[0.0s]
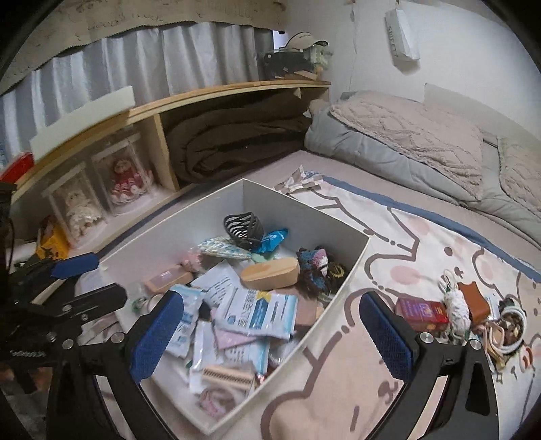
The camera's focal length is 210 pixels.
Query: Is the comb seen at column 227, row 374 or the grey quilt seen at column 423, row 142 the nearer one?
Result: comb
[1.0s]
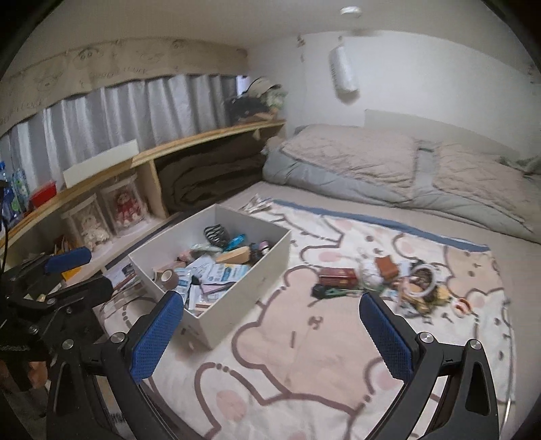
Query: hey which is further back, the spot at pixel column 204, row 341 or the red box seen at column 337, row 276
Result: red box seen at column 337, row 276
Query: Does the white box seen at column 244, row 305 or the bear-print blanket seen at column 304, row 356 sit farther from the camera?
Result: white box
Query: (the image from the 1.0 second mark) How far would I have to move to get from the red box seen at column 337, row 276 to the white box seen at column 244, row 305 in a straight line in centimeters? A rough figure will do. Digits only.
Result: 21
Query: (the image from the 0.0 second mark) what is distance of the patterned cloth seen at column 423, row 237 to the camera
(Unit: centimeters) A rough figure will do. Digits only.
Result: 39
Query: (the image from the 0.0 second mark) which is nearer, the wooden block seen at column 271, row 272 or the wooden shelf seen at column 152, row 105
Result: wooden block
